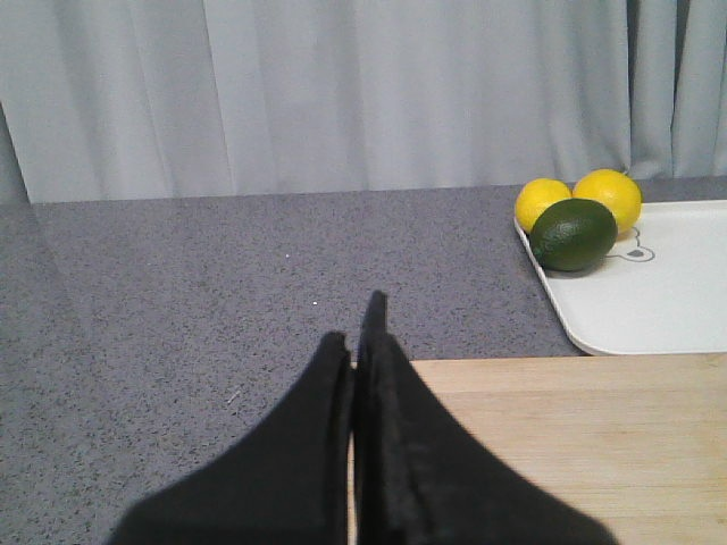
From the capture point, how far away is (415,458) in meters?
0.07

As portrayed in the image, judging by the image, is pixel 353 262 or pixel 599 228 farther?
pixel 353 262

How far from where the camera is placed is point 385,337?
111 millimetres

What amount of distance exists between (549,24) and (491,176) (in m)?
0.19

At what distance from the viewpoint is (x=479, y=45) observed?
2.190 ft

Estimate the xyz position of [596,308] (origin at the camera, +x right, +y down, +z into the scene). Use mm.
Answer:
(198, 52, 477)

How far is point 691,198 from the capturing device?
67.4 centimetres

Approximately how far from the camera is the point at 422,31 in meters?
0.66

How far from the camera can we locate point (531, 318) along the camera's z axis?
1.553 feet

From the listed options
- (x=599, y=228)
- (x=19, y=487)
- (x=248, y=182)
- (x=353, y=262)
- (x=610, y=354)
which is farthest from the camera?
(x=248, y=182)

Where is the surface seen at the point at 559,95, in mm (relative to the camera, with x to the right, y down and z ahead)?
(241, -187, 692)

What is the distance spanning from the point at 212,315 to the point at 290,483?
1.537 ft

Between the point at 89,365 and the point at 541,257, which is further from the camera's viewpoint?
the point at 541,257

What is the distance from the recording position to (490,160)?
735mm

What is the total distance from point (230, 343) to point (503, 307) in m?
0.24

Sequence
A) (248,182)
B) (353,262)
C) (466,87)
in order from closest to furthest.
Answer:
(353,262) → (466,87) → (248,182)

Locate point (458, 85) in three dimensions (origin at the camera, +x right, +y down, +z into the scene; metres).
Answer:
(0.116, -0.199, 0.689)

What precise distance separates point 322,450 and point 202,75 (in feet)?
2.28

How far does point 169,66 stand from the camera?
0.69 metres

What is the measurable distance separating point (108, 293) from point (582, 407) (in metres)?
0.45

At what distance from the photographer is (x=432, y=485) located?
6.3cm

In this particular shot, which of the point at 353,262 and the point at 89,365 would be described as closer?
the point at 89,365

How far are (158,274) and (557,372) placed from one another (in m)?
0.41
